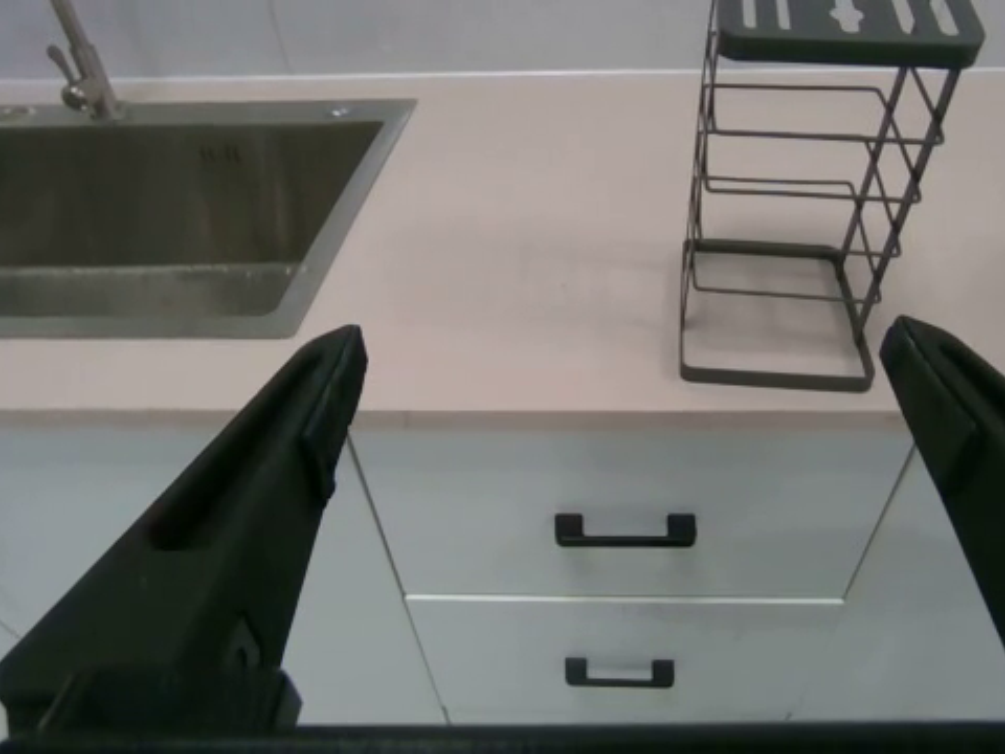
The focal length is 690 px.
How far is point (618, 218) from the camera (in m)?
0.582
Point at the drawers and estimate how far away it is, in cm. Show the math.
Pixel: (624, 522)
Opposite edges: (377, 514), (878, 514)
Size in pixels = 878 - 377 = 501 px
Physical size ≈ 36.4 cm
Depth = focal length · physical size / size in pixels = 690 · 36.4 / 501 = 50.1 cm
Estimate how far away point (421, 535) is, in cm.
51.8
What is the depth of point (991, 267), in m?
0.524
